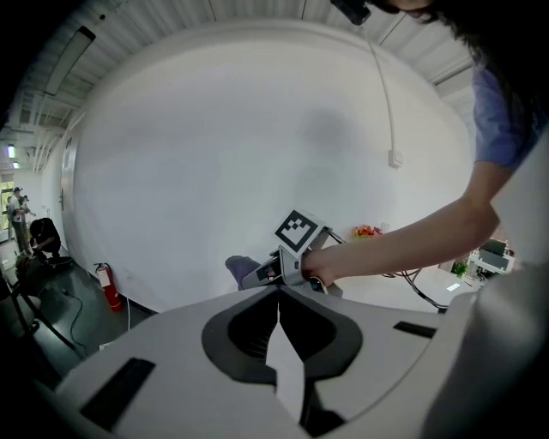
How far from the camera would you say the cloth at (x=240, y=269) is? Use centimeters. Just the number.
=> 27.4
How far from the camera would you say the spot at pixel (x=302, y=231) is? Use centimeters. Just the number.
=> 19.1
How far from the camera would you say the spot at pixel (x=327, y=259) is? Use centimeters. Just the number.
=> 18.5
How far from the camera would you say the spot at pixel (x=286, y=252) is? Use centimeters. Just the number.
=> 19.6
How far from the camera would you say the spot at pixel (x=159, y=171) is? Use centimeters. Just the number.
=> 53.2
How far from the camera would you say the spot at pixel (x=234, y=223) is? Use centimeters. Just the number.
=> 59.2
